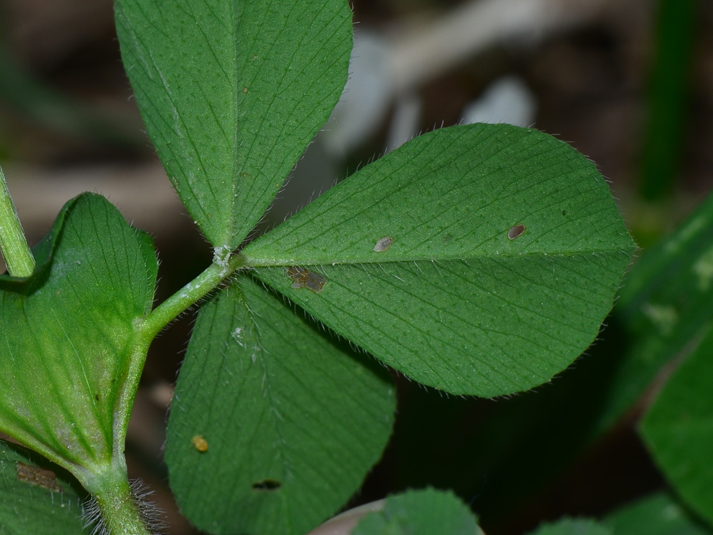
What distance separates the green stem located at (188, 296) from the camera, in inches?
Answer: 3.0 in
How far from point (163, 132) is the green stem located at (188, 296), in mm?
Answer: 10 mm
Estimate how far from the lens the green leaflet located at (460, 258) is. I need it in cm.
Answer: 7.9 cm
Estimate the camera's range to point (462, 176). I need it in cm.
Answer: 7.7 cm
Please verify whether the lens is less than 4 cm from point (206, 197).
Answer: no
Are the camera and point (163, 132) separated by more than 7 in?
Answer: no
